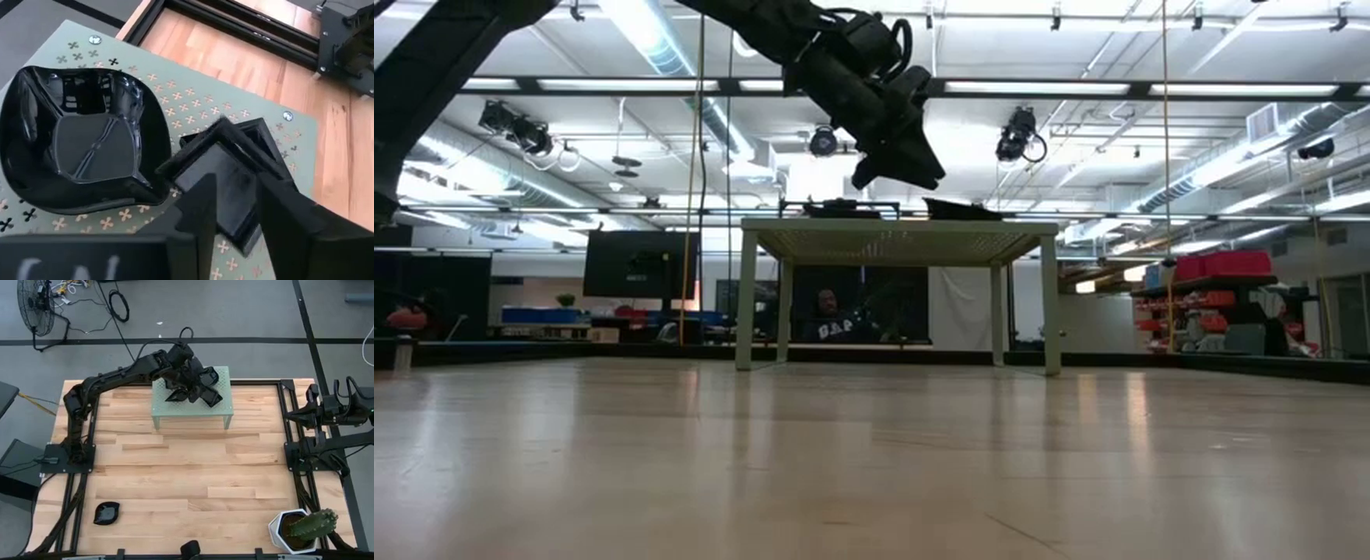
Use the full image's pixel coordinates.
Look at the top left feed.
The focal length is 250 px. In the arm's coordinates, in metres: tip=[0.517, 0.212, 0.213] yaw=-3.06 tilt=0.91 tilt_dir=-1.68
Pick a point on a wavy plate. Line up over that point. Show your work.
Wavy plate: pixel (85, 140)
Spot straight below the gripper: (181, 252)
Offset right in the image ≈ -0.082 m
Offset up in the image ≈ 0.040 m
Image right, in the arm's axes = (cos(yaw), sin(yaw)) = (cos(-3.06), sin(-3.06)) = (-0.997, -0.082)
Image up, in the arm's axes = (-sin(yaw), cos(yaw)) = (0.082, -0.997)
Move = offset right · image right + offset up · image up = -0.082 · (-0.997, -0.082) + 0.040 · (0.082, -0.997) = (0.085, -0.033) m
New position = tip + move = (0.517, 0.212) + (0.085, -0.033) = (0.602, 0.179) m
Length of the move = √(0.085² + (-0.033)²) = 0.091 m
Already lined up (within 0.02 m)? 0.091 ≥ 0.02, so no
